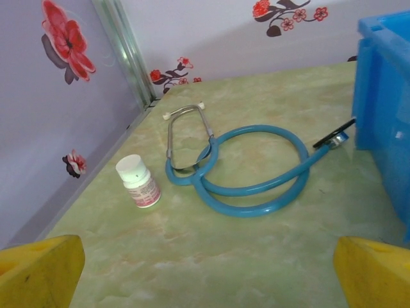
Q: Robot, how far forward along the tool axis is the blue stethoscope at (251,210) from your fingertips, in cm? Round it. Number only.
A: 10
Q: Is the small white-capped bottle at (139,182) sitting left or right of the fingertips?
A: left
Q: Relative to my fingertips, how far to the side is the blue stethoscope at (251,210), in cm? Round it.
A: right: 4
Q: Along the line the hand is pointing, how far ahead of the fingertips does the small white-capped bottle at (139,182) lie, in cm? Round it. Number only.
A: 13
